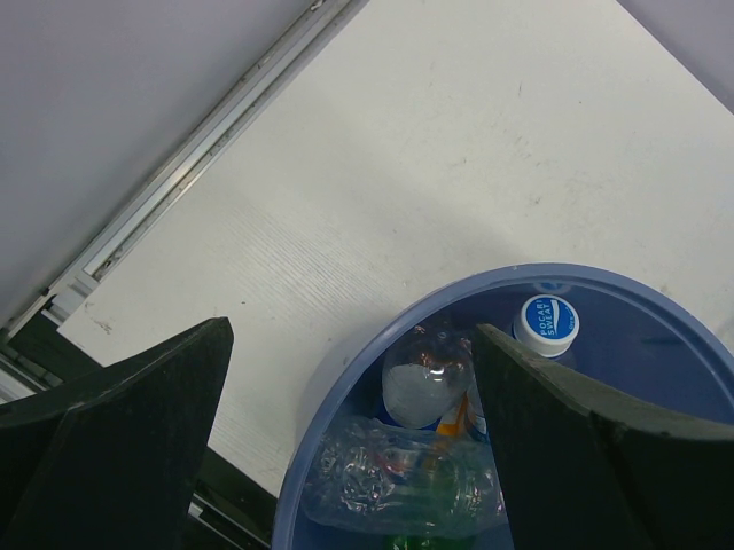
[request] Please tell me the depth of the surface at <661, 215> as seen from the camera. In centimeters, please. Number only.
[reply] 54
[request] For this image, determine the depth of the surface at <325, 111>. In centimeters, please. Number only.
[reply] 47
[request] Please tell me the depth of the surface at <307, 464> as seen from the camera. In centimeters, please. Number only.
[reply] 17
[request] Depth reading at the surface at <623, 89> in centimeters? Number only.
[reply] 54
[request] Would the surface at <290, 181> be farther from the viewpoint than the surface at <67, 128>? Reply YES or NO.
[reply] YES
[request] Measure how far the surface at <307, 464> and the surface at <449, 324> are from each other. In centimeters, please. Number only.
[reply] 15
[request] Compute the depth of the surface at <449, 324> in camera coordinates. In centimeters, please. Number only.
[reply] 30
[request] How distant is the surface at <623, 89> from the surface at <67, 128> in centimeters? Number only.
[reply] 59
